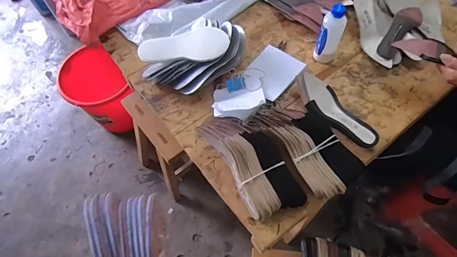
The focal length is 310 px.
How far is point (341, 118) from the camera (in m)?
0.754
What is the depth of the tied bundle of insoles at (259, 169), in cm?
69.8
